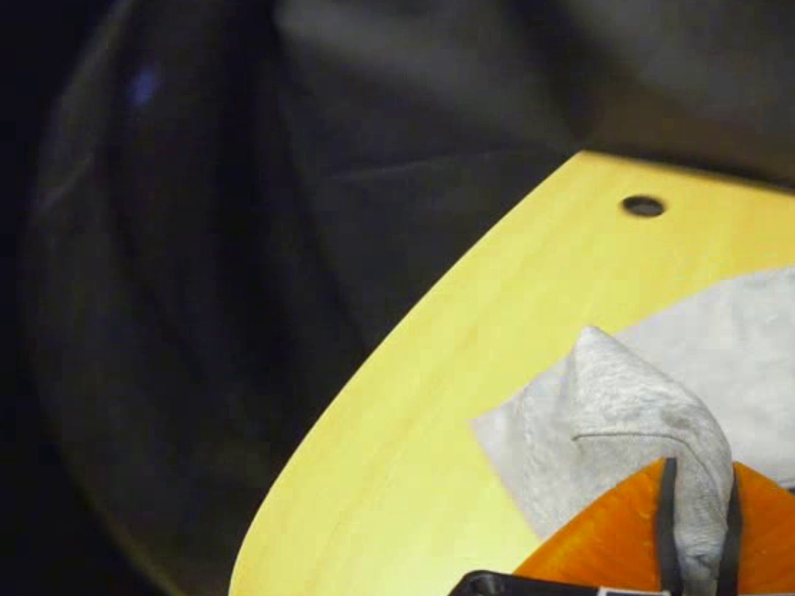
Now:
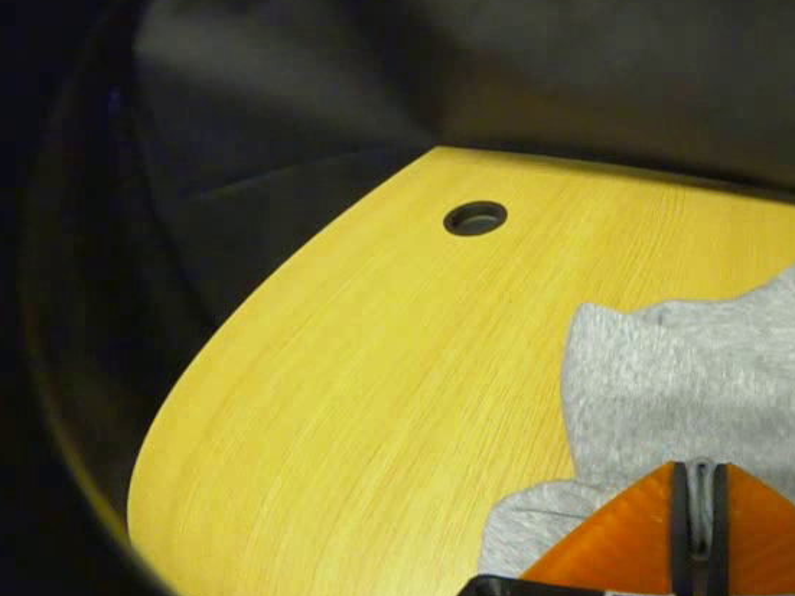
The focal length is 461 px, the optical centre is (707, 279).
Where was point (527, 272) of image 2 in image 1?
[693, 247]
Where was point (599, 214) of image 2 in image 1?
[733, 208]
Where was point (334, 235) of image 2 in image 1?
[527, 212]
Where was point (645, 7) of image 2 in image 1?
[768, 66]
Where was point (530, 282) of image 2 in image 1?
[705, 248]
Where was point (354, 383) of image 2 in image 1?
[600, 306]
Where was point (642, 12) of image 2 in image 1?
[765, 69]
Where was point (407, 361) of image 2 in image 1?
[638, 292]
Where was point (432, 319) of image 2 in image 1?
[646, 268]
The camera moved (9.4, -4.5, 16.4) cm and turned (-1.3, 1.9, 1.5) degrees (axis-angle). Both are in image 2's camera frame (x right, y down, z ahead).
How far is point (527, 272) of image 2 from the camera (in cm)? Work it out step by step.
Same point in image 1: (693, 247)
Lens distortion: too large to triangulate
Estimated depth ≈ 28.3 cm
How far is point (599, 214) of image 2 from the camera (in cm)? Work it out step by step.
Same point in image 1: (733, 208)
Lens distortion: too large to triangulate
Estimated depth ≈ 34.9 cm
